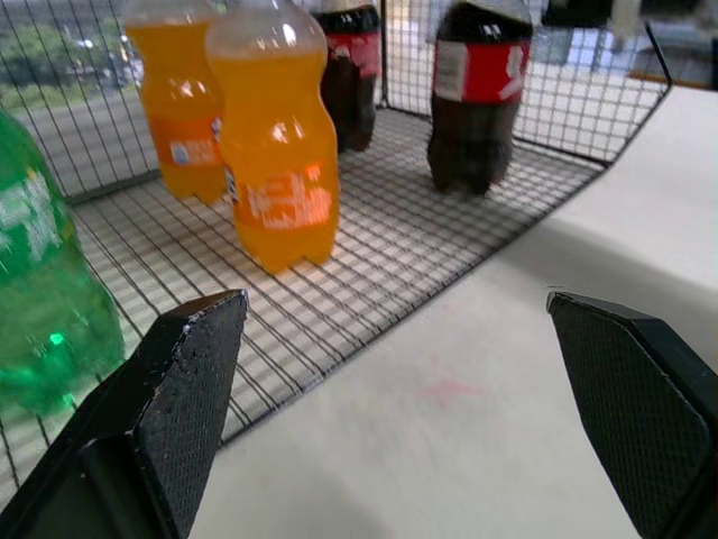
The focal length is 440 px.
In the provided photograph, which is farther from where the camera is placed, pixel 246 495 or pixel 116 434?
pixel 246 495

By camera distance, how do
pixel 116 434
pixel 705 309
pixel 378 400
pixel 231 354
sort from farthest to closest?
pixel 705 309 > pixel 378 400 > pixel 231 354 > pixel 116 434

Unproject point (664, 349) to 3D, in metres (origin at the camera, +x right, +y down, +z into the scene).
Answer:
(0.048, 0.012, 0.068)

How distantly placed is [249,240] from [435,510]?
162mm

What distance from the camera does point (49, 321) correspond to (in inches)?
6.53

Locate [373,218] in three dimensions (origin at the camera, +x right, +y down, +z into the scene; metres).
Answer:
(0.010, -0.036, 0.306)

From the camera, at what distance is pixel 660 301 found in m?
0.23

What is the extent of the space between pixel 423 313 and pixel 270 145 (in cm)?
11.3

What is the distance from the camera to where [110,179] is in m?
0.35

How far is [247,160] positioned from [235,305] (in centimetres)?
14.0

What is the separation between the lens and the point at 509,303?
0.23m

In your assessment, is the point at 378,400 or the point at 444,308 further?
the point at 444,308

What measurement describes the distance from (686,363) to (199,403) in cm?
7.7

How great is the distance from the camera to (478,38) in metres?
0.26

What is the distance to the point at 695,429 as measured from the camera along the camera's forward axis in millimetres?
59

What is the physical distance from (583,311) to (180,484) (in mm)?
79

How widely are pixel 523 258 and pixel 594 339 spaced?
0.19 meters

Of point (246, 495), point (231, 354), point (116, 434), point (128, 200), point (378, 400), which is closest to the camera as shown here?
point (116, 434)

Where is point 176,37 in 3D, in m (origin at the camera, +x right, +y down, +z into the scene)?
(-0.107, -0.136, 0.256)

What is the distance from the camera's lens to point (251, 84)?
0.20 metres

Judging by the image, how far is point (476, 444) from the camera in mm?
168

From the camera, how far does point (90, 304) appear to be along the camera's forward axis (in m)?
0.18
